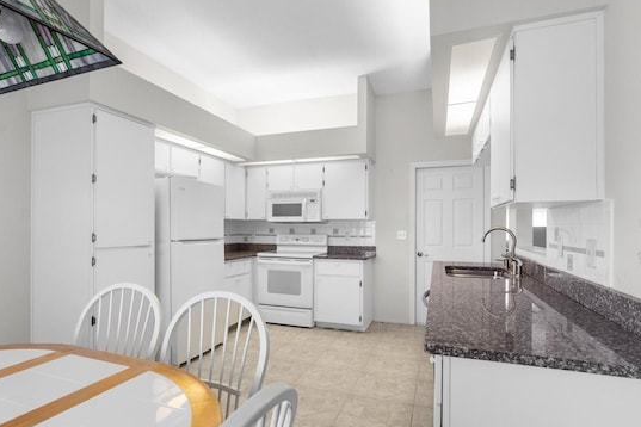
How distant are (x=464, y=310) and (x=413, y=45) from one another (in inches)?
109

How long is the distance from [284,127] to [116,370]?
4160mm

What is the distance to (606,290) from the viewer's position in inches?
58.9

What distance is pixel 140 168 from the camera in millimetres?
2772

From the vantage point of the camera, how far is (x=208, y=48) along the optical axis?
3.36 m

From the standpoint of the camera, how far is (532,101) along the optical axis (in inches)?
66.2

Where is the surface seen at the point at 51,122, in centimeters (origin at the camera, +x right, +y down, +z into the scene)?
(-189, -64, 245)

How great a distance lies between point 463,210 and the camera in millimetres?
4397

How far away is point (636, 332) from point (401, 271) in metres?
3.30

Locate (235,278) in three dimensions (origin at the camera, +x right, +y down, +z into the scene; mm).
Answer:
(-1002, 767, 4170)

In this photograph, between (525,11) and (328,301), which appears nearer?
(525,11)

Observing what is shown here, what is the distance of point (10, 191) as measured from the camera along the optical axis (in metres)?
2.37

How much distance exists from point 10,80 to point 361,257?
3538 millimetres

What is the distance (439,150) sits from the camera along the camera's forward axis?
14.6 ft

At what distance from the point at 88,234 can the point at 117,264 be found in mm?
315

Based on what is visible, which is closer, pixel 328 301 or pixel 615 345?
pixel 615 345

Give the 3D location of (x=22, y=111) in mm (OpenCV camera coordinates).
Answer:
(-2125, -725, 2466)

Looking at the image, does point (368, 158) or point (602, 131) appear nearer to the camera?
point (602, 131)

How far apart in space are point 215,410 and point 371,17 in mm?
3005

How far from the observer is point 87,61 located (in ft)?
3.62

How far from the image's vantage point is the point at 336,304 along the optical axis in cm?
424

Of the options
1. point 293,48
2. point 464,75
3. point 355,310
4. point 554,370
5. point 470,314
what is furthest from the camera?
point 355,310

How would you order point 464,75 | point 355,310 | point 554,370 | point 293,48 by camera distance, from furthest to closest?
1. point 355,310
2. point 293,48
3. point 464,75
4. point 554,370
